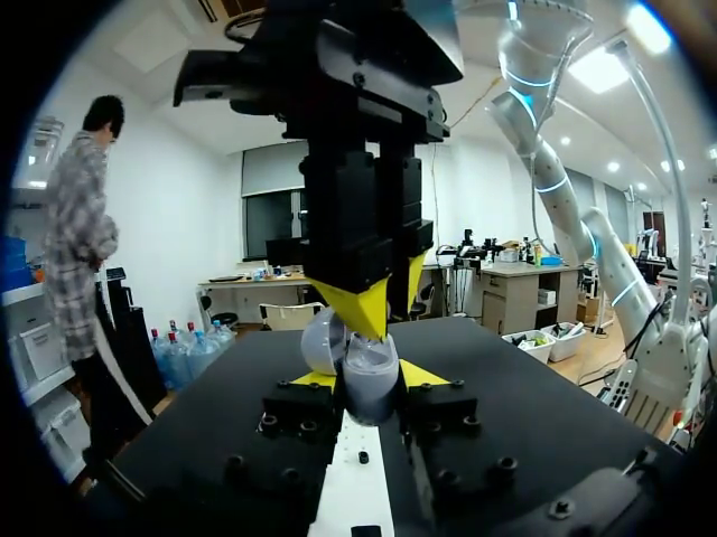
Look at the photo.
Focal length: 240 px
How far is the earbud case located at <359, 359> from me, looking through this camera? Give it in feet. Reply in plain English.
In camera coordinates, the earbud case located at <359, 359> has a depth of 0.3 feet.
The spot at <230, 217>: how much farther than the spot at <299, 441>? Give it in feet. Reply in plain English.
The camera's distance to the spot at <230, 217> is greater than its distance to the spot at <299, 441> by 9.0 feet.
Could you estimate how far the spot at <520, 307> is from the camera? Give it in feet. Reply in plain English.
From where the picture was taken, the spot at <520, 307> is about 5.2 feet away.
